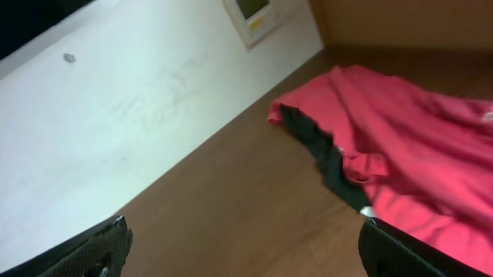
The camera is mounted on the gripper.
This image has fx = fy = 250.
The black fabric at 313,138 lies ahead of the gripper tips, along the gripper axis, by 338 mm.
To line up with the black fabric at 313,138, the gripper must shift right.
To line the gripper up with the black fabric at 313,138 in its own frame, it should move 123 mm right and 116 mm down.
